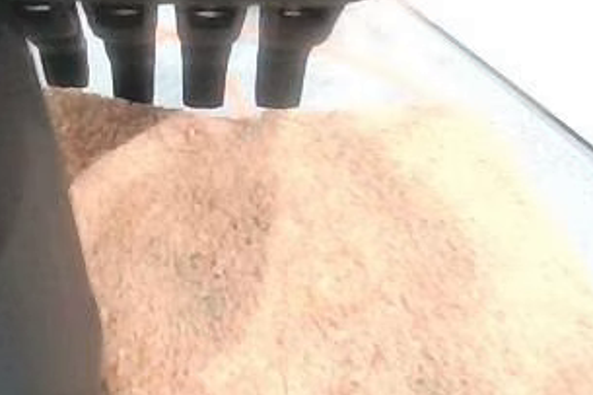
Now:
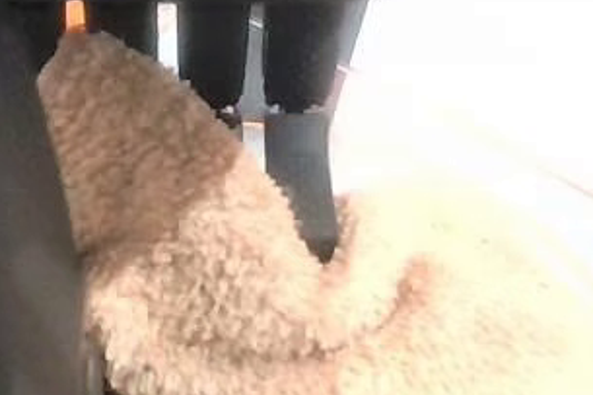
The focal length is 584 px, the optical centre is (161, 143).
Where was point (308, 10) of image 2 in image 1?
on the gripper
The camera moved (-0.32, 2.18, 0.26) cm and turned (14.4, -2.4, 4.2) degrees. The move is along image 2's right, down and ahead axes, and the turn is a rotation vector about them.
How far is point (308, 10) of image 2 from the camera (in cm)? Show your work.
Same point in image 1: it moves with the camera, so can't triangulate
Depth: about 9.7 cm
